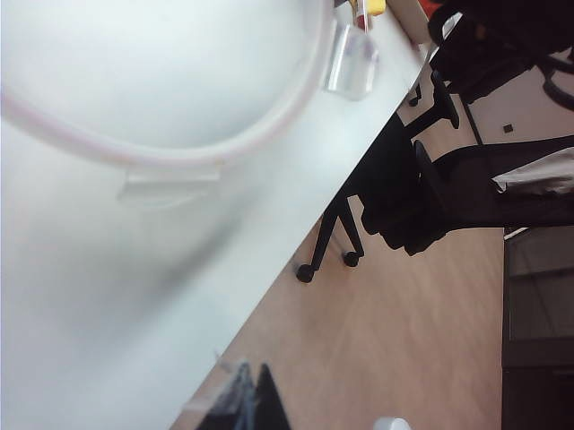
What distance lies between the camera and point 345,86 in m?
0.495

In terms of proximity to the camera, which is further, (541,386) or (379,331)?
(541,386)

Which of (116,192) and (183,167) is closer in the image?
(116,192)

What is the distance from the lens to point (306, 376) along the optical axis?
139.8cm

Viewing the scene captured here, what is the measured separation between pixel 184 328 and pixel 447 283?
2800 millimetres

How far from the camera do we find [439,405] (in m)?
2.200

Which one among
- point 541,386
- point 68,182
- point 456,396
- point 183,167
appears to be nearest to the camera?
point 68,182

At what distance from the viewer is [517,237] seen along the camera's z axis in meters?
4.331

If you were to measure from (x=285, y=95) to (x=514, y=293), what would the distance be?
402.2 centimetres

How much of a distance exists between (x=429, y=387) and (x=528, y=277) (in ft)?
7.460

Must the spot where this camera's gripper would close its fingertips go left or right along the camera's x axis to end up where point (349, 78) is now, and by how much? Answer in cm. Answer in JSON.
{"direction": "right", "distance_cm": 7.7}

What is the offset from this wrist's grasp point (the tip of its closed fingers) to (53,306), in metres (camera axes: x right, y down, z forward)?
(-0.100, 0.003, 0.091)

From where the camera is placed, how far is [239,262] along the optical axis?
289 millimetres

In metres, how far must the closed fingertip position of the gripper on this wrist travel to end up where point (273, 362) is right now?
1.271

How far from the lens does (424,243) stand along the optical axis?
4.389 feet

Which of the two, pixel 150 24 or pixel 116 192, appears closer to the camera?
pixel 116 192

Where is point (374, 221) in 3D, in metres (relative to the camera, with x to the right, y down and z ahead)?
(0.260, 0.018, 1.328)

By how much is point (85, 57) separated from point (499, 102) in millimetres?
4072

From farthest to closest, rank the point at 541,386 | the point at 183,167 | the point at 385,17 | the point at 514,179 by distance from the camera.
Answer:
the point at 541,386, the point at 514,179, the point at 385,17, the point at 183,167

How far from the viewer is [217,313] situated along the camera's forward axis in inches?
10.32

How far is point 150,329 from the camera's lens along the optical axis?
22.2 centimetres

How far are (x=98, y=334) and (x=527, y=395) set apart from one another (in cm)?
349.9

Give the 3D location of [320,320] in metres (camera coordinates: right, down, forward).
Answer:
(0.098, 0.395, 1.541)

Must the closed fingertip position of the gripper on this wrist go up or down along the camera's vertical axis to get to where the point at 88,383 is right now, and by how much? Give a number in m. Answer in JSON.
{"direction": "down", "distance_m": 0.040}

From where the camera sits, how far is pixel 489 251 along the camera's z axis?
12.918ft

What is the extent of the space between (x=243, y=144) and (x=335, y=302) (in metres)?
1.413

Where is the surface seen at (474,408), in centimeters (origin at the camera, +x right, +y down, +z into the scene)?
(115.1, 122.8, 261.4)
